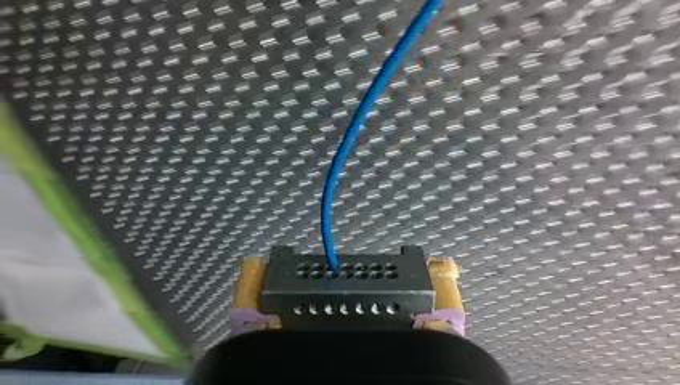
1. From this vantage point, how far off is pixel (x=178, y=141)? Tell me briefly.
The depth of pixel (x=178, y=141) is 35 cm.
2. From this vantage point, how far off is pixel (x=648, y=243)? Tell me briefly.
The depth of pixel (x=648, y=243) is 32 cm.
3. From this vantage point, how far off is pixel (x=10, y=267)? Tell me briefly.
The depth of pixel (x=10, y=267) is 59 cm.
